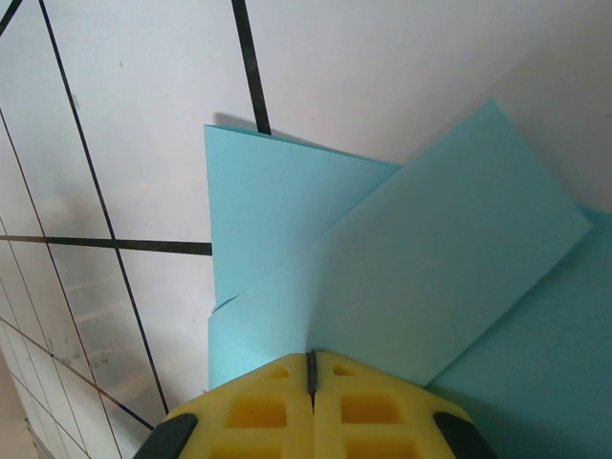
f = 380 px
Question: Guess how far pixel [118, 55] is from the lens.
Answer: Looking through the camera, pixel [118, 55] is about 11.2 centimetres away.

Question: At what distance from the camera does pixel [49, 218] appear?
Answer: The depth of pixel [49, 218] is 20.3 centimetres.

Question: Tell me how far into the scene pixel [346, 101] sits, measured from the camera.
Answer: The distance between the lens and pixel [346, 101] is 6.7 centimetres.

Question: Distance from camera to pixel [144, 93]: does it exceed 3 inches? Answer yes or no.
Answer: yes

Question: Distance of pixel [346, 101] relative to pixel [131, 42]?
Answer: Taking depth into account, pixel [131, 42] and pixel [346, 101] are 7.4 centimetres apart.

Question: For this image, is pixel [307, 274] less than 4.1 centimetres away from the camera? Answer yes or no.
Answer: no

